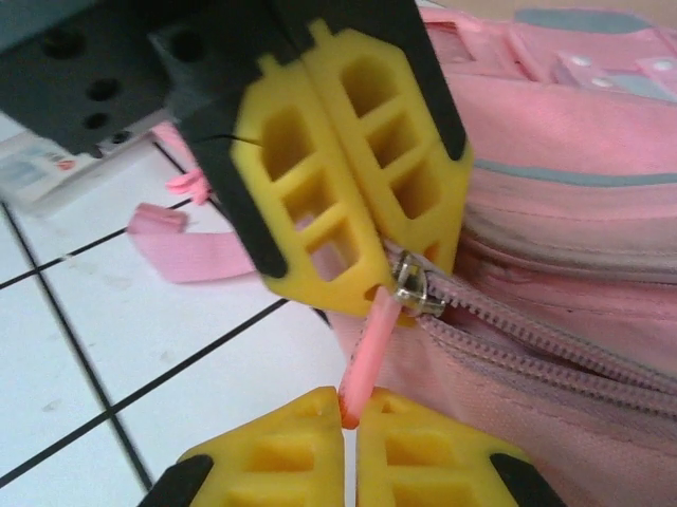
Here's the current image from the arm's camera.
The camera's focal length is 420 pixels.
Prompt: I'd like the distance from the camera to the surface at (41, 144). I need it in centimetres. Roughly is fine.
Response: 28

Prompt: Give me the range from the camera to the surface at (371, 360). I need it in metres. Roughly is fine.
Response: 0.08

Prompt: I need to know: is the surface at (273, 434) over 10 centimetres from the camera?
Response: No

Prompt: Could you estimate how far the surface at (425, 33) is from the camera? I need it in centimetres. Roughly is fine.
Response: 8

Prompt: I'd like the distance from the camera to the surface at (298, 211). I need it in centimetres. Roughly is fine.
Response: 9

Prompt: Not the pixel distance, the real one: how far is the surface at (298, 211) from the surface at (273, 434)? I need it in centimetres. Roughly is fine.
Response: 4

